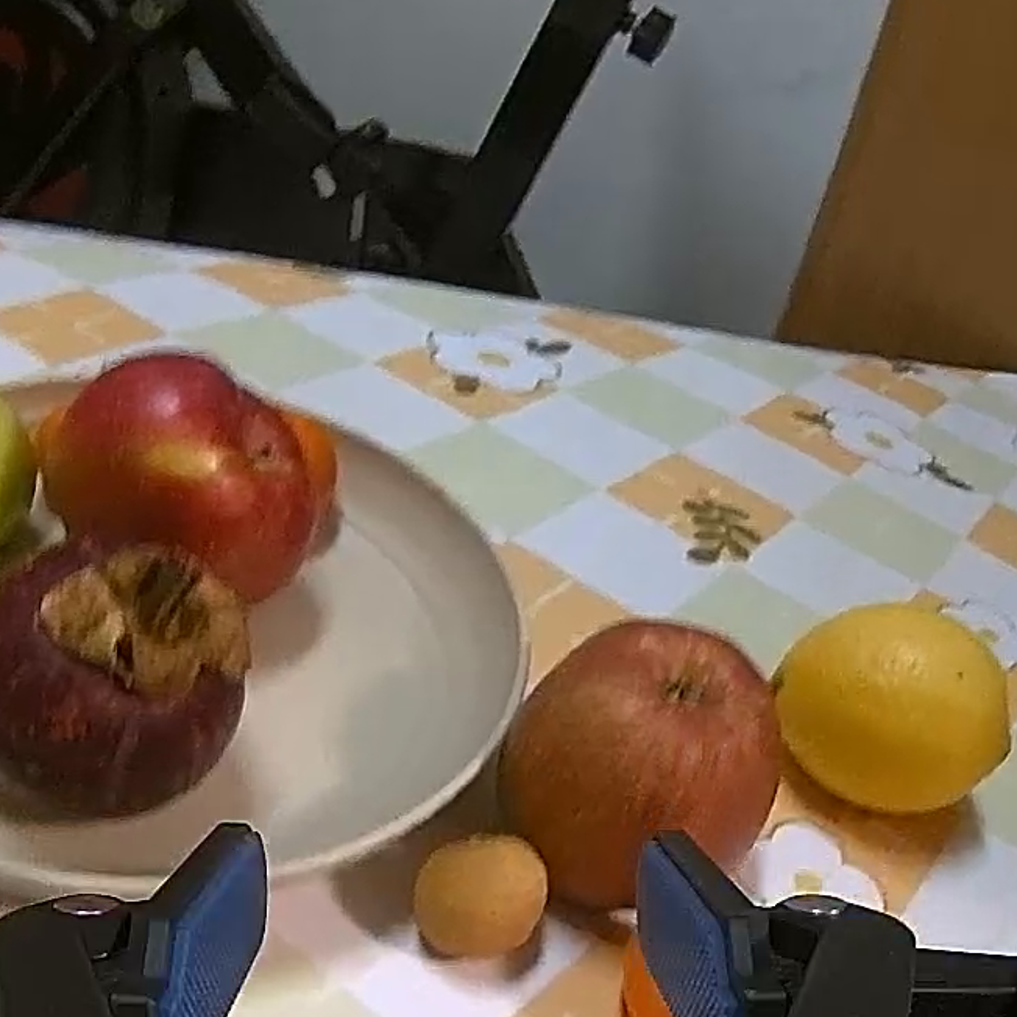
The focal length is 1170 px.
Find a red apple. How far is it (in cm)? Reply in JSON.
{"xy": [183, 467], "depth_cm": 25.8}
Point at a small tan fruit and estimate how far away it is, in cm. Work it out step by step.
Location: (479, 891)
Opposite edges: (412, 898), (548, 898)
Size in pixels = 548 - 412 = 136 px
Physical size: about 2.7 cm
Distance from the camera = focal length * physical size / size in pixels = 1170 * 2.7 / 136 = 23.2 cm
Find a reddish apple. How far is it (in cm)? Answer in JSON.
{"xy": [635, 763], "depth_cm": 23.0}
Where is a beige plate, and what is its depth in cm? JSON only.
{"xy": [409, 708], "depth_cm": 28.7}
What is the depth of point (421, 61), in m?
1.280
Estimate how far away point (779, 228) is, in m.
1.256
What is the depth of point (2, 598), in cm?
21.6
